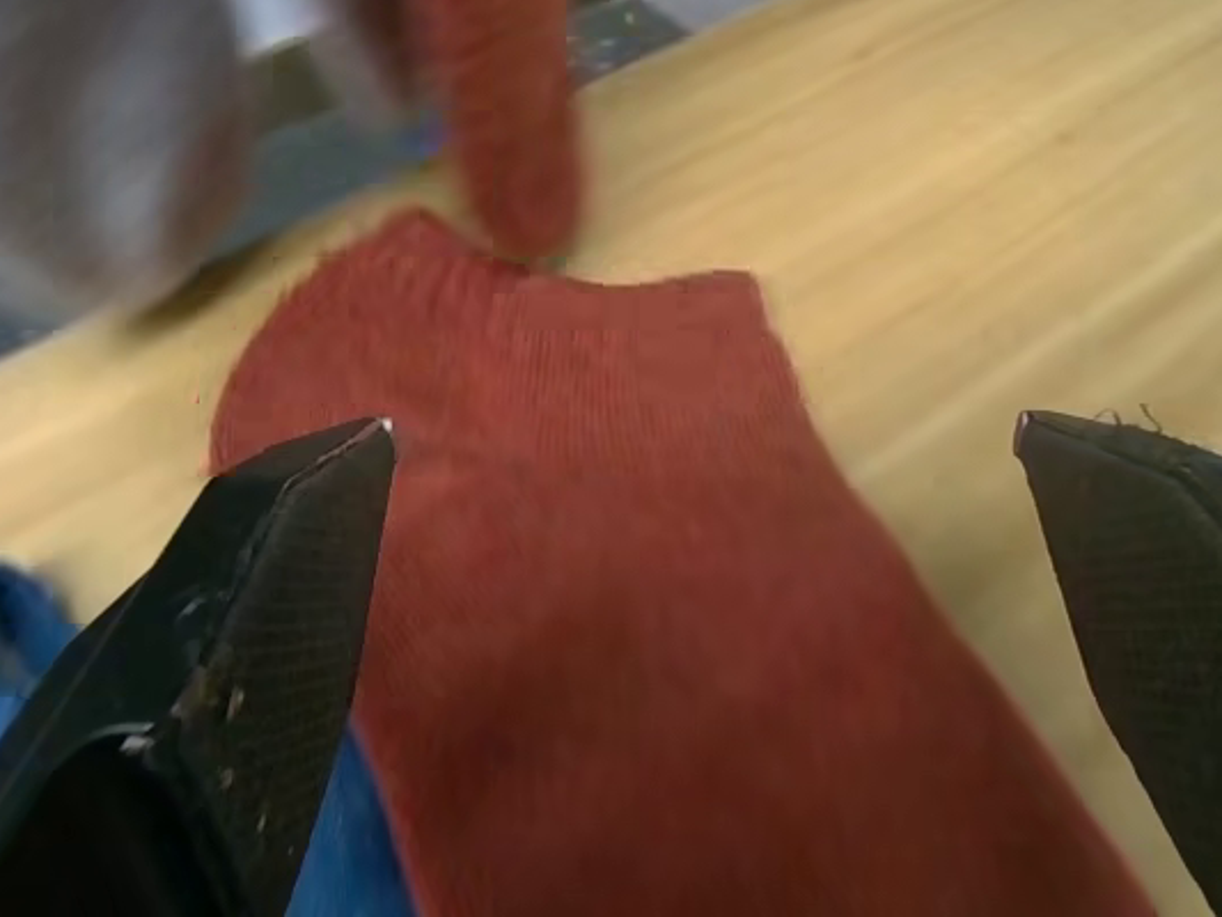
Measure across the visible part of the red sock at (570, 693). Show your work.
True span ≈ 8.1 cm
Endpoints: (388, 810), (864, 507)
Span in pixels = √((864 - 388)² + (810 - 507)²) = 564 px
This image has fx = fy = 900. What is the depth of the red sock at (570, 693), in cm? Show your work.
Distance = focal length · true span / span in pixels = 900 · 8.1 / 564 = 12.9 cm
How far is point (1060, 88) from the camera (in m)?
0.184
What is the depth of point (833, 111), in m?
0.180
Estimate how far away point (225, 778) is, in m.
0.061
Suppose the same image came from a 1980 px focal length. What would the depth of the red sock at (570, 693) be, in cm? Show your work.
Distance = focal length · true span / span in pixels = 1980 · 8.1 / 564 = 28.4 cm
